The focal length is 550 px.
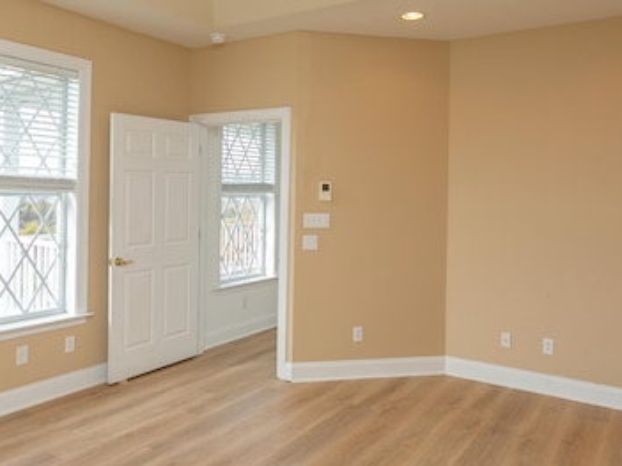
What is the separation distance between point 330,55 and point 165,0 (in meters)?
1.26

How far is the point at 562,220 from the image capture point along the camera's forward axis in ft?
12.9

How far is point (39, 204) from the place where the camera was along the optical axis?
12.2ft

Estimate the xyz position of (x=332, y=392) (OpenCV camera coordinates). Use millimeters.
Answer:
(145, 1115, 4009)

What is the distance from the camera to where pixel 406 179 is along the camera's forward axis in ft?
14.2

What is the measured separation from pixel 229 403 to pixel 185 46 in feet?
9.39

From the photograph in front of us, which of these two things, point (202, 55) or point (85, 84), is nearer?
point (85, 84)

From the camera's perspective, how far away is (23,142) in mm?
3519

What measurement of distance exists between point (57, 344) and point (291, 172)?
2.03 m

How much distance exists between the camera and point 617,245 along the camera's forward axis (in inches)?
148

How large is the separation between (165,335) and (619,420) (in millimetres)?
3190

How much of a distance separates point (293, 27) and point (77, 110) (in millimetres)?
1656

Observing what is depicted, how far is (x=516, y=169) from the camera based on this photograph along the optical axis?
4108 mm

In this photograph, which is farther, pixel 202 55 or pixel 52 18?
pixel 202 55

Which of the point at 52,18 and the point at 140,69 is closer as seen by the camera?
the point at 52,18

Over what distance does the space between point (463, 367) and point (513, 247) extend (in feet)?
3.32

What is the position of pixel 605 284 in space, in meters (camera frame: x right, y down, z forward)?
(1.96, 0.33, 3.81)

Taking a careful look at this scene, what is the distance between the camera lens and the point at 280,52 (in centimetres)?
415

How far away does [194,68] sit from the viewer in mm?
4643

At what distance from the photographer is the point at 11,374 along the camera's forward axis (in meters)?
3.51

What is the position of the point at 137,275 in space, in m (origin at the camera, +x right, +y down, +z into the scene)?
(-1.30, 0.31, 4.15)
